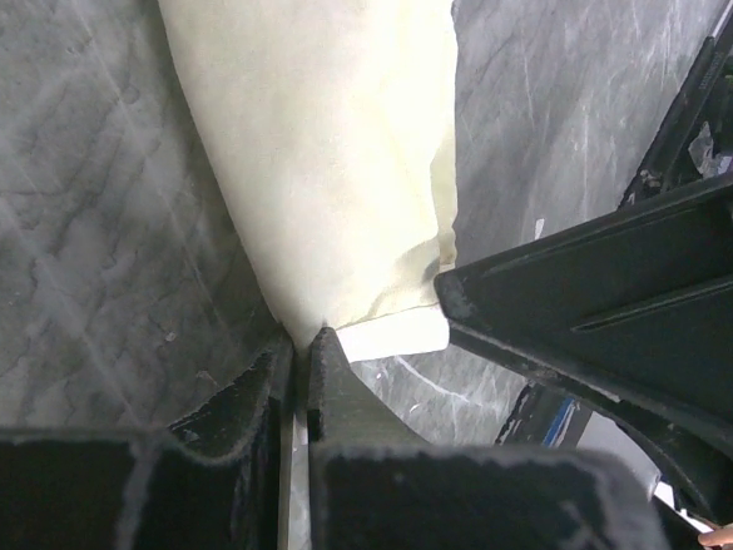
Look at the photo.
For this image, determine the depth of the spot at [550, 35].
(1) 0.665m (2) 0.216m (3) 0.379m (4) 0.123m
2
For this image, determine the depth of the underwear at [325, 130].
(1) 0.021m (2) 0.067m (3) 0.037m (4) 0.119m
4
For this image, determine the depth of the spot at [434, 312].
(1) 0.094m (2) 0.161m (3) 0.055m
2
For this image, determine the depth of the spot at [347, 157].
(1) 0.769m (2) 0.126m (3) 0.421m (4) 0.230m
2
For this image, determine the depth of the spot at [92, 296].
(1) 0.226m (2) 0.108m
2
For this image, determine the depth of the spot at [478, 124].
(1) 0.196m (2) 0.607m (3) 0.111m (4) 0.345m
1
